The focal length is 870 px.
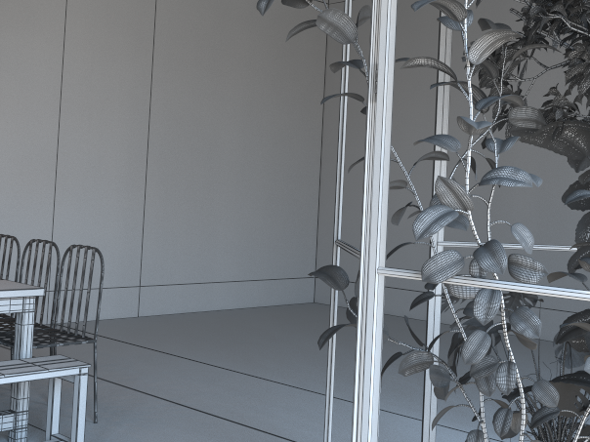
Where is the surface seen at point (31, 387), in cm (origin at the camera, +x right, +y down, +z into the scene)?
(-170, 108, 590)

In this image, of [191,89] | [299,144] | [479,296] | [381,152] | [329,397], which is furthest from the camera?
[299,144]

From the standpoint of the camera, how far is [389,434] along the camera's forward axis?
496 cm

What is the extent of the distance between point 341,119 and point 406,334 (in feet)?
18.7

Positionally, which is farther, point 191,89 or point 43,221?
point 191,89

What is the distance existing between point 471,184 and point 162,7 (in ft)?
12.4

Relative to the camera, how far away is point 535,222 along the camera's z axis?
860cm

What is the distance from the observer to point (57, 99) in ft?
27.7

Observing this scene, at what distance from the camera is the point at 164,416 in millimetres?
5259

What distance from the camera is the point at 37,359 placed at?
14.4 ft

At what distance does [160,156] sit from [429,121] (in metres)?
2.97

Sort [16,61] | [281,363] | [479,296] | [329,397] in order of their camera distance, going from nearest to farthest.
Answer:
[479,296], [329,397], [281,363], [16,61]

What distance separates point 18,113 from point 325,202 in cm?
399

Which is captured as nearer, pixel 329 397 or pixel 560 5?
pixel 560 5

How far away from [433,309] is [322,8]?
7876 millimetres

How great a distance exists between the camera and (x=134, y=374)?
6.40 m

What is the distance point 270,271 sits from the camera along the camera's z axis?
34.1 ft

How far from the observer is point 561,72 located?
839 centimetres

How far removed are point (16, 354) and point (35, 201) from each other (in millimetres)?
3956

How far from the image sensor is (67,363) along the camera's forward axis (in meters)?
4.30

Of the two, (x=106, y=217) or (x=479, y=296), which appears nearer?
(x=479, y=296)

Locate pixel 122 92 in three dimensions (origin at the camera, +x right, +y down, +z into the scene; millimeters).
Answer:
(-1741, -1312, 8909)

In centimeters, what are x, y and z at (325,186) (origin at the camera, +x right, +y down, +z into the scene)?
(38, -43, 1080)
